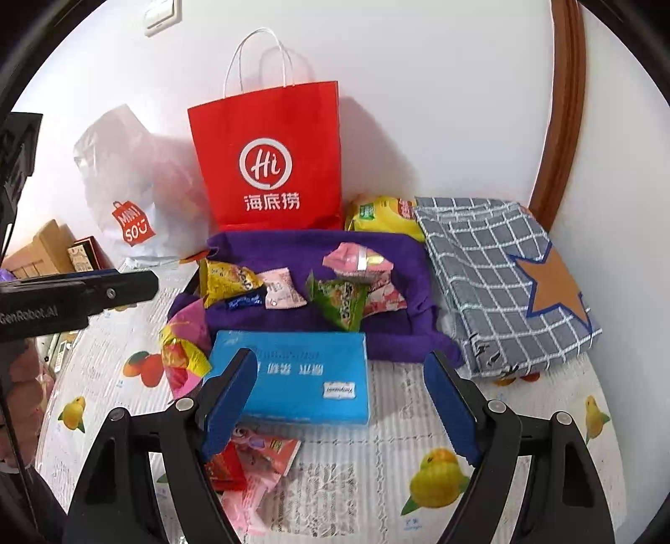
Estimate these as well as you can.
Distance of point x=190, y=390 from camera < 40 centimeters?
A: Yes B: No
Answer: A
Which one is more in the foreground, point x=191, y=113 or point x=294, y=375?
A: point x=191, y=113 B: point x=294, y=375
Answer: B
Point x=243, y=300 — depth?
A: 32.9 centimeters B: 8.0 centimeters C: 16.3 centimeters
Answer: A
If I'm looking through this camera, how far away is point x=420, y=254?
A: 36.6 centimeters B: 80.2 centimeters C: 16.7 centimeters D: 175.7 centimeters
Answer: A
